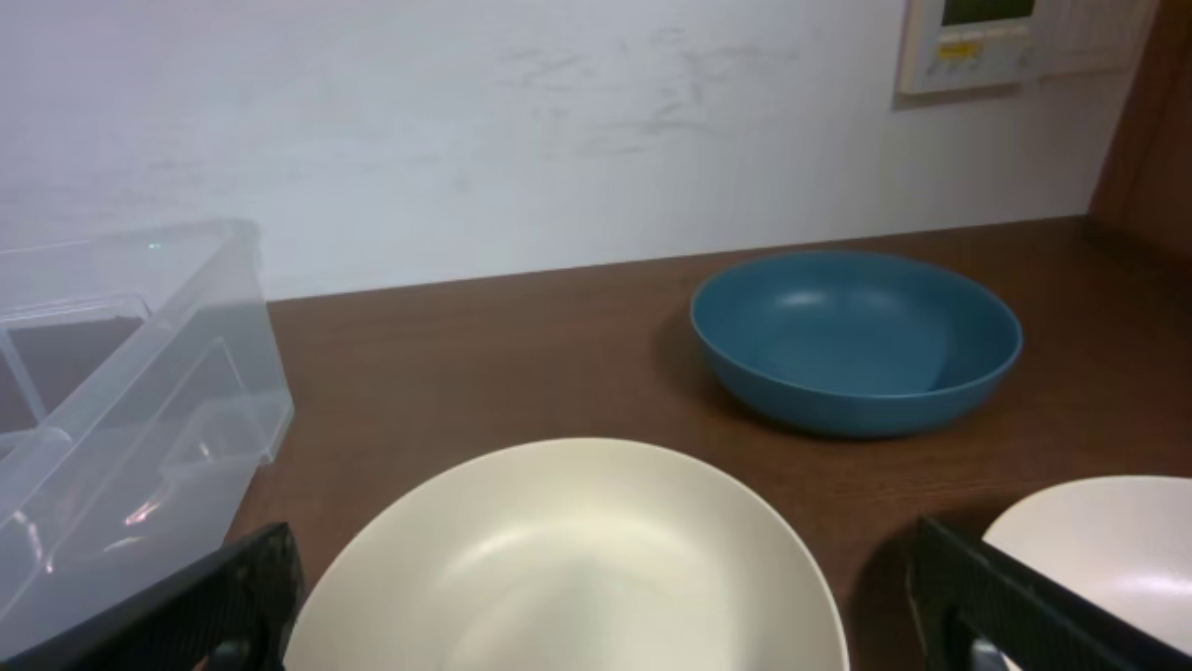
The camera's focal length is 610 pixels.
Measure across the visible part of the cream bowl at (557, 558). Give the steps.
True span ≈ 19.2 cm
Opposite edges: (339, 554), (811, 554)
Span in pixels = 811 - 339 = 472 px
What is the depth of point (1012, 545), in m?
0.24
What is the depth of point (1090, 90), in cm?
58.0
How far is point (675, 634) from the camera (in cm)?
26.1
